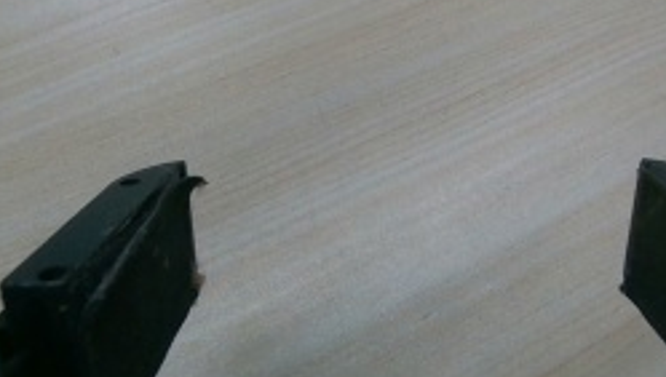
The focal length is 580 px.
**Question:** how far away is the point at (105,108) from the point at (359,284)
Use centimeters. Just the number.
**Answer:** 8.4

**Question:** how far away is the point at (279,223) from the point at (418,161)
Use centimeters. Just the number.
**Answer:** 3.9

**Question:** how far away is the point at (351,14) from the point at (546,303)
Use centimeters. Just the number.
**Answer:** 10.1

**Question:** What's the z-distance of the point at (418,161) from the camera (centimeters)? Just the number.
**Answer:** 15.2

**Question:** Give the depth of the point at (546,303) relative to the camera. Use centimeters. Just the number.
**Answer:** 13.4

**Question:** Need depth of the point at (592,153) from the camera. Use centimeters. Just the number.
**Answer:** 15.3

